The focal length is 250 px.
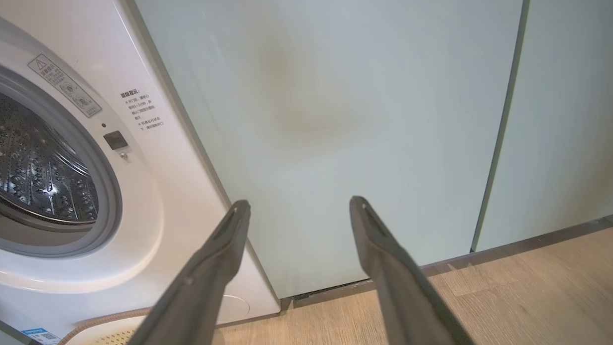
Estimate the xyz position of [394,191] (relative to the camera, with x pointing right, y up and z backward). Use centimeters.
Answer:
(13.6, -3.0, -38.1)

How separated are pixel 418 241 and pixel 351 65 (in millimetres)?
349

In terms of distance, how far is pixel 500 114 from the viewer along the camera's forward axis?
0.334 metres

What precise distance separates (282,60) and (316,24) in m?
0.050

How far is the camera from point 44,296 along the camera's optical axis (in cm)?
41.5

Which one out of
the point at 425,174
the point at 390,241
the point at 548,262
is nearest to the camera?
the point at 390,241

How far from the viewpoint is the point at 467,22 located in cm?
26.5

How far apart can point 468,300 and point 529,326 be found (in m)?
0.106

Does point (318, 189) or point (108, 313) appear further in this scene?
point (108, 313)

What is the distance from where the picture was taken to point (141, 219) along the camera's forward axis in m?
0.368

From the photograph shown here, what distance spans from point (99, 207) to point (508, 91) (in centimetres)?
60.0

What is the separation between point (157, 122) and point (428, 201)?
410mm

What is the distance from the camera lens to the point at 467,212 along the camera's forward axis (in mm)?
434

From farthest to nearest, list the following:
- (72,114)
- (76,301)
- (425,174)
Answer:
(76,301) > (425,174) > (72,114)

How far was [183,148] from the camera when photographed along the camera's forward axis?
0.299 meters

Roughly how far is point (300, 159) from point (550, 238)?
66.3 cm

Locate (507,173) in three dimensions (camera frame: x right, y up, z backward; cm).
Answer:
(33.1, -0.3, -39.8)

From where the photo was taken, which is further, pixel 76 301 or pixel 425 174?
pixel 76 301

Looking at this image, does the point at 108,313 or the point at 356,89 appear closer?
the point at 356,89

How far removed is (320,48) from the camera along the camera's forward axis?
0.259 metres

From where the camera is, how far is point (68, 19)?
21.4 cm

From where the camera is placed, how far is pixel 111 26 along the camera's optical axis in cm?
22.3

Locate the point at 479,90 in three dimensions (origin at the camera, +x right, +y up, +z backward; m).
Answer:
(0.221, 0.105, -0.311)
